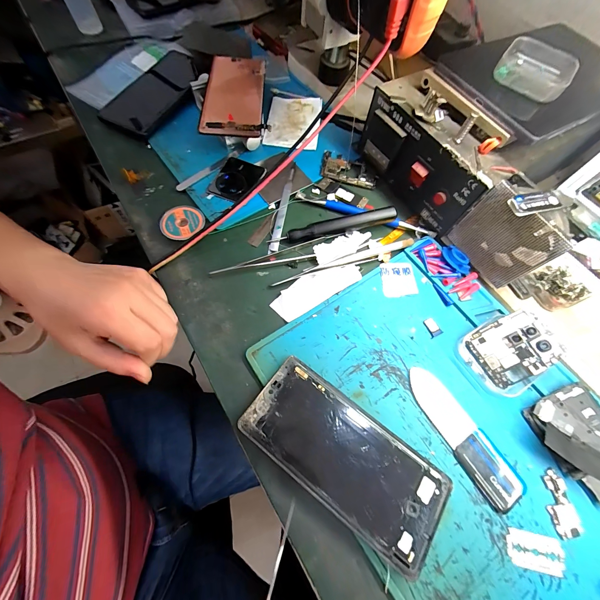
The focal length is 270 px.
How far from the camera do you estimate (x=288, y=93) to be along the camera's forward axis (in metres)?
0.39

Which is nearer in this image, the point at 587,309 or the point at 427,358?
the point at 427,358

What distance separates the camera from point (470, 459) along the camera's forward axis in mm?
221

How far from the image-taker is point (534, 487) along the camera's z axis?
8.58 inches

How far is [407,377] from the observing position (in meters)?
0.25

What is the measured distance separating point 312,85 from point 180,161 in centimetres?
22.9

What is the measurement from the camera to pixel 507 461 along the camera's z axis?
22.4 cm

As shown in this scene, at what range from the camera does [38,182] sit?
95.6 cm

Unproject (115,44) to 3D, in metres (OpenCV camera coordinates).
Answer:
(-0.284, -0.392, 0.410)

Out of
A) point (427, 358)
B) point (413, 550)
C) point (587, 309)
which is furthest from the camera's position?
point (587, 309)

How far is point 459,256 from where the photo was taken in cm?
29.0

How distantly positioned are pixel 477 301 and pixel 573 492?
6.71 inches

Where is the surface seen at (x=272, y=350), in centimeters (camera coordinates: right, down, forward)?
(-2.6, 4.7, 24.9)

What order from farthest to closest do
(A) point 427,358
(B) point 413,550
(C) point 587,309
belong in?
(C) point 587,309 → (A) point 427,358 → (B) point 413,550

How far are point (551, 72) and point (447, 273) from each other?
21.1cm

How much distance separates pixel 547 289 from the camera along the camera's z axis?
0.29m

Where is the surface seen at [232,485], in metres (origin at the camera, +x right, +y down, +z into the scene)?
(-0.104, 0.284, 0.409)

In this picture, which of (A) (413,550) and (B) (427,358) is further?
(B) (427,358)

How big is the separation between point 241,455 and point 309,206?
1.192ft

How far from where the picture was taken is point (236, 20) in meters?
0.45

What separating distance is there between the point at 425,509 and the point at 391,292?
0.607 feet

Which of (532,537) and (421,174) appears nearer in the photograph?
(532,537)

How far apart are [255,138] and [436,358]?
0.32 m
